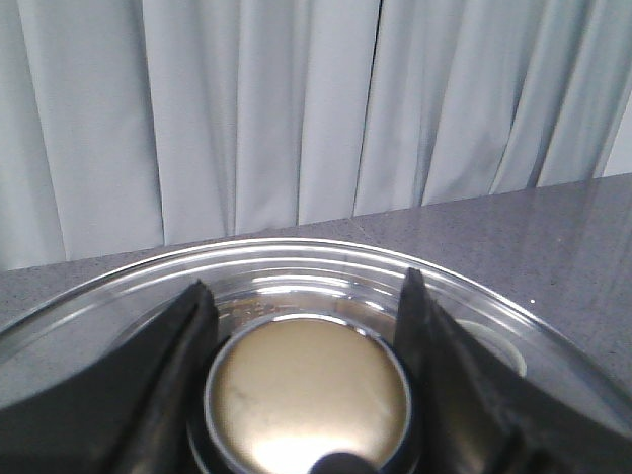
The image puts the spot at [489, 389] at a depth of 7.8 centimetres.
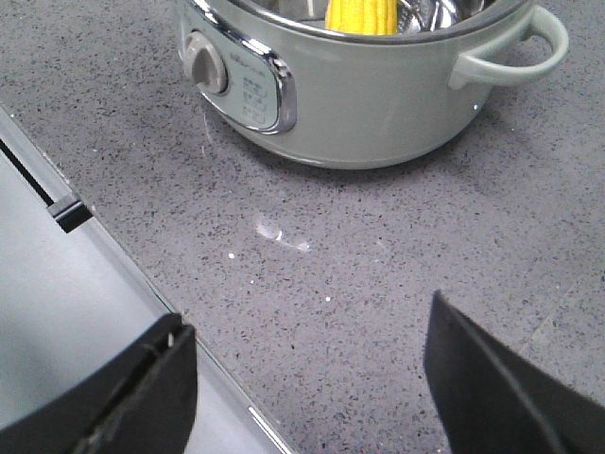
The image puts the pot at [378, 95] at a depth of 27.4 centimetres.
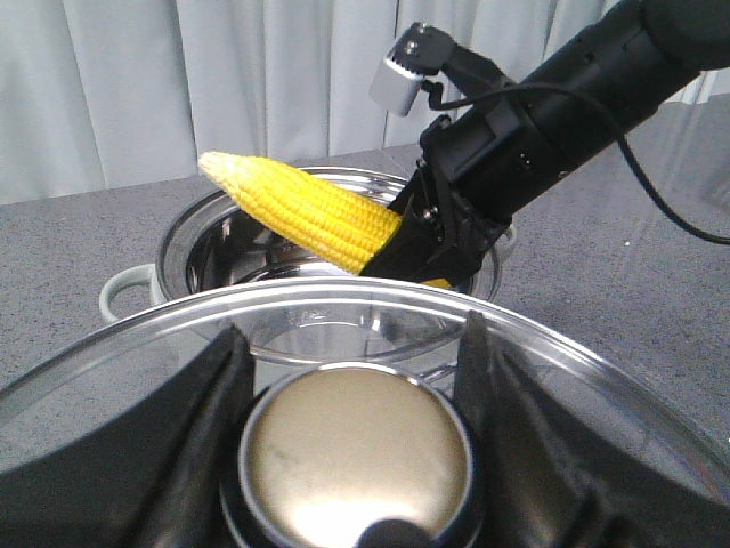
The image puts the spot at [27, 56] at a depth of 59.5 centimetres.
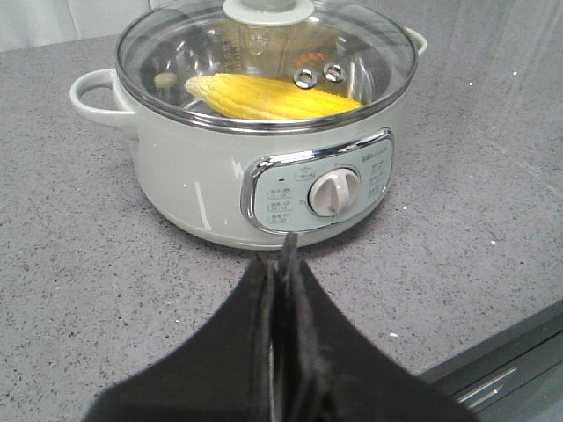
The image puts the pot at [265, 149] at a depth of 27.9 centimetres.
